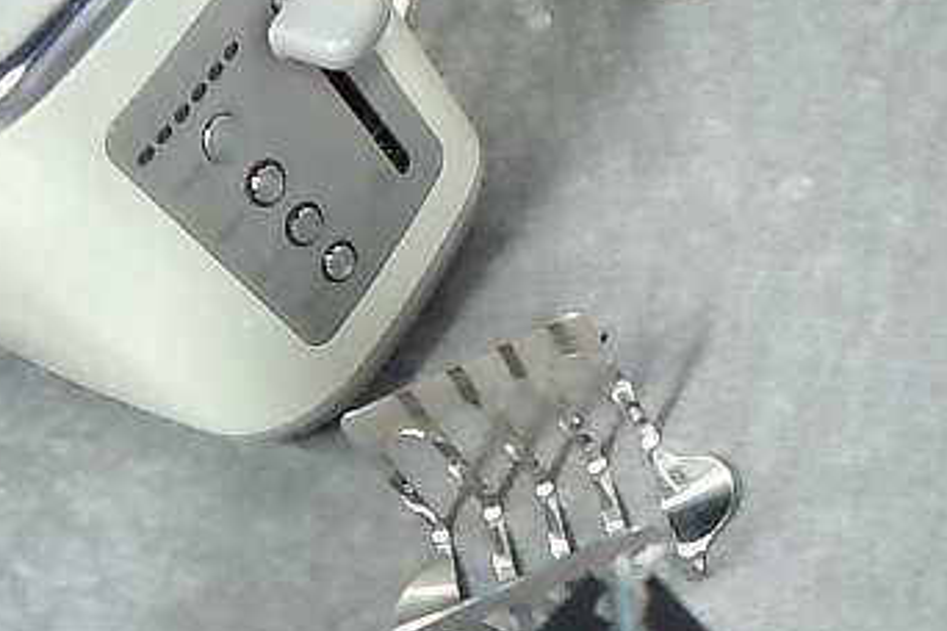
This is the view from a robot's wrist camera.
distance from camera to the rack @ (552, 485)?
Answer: Approximately 16.0in.
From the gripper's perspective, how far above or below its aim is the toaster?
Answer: 1.2in up.
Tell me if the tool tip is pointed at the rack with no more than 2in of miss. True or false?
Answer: False.
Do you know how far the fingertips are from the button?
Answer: Approximately 10.5in.
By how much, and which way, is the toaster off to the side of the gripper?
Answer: 5.6in to the left.
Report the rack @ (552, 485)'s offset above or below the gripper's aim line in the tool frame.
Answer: 4.5in down.
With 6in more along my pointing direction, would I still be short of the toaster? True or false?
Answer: True.
